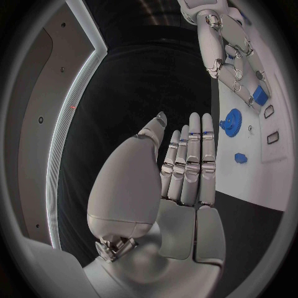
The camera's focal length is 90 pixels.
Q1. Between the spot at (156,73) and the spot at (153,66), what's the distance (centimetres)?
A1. 8.8 cm or so.

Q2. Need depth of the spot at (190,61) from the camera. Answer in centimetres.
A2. Its depth is about 61.7 cm.

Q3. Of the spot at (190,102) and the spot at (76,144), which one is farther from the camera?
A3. The spot at (76,144).

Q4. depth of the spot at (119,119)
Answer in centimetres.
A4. The depth is 64.6 cm.

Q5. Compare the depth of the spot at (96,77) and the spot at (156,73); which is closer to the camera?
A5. The spot at (156,73) is the nearer one.

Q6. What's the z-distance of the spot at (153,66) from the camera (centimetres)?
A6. About 67.2 cm from the camera.

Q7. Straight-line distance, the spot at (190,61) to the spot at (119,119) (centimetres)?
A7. Straight line: 82.7 cm.

